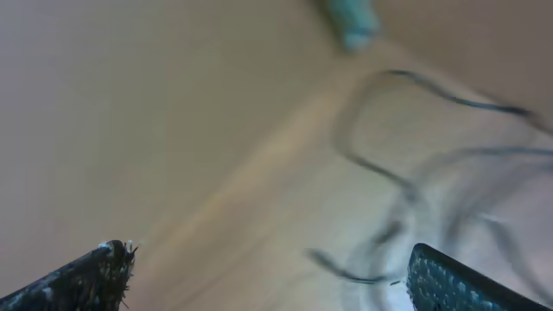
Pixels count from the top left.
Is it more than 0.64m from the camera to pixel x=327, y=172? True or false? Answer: false
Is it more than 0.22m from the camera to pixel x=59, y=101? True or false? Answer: true
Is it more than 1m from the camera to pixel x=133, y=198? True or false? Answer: false
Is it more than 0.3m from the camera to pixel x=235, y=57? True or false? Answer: true
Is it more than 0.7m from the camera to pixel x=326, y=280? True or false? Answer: false
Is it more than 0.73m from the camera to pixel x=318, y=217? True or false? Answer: false
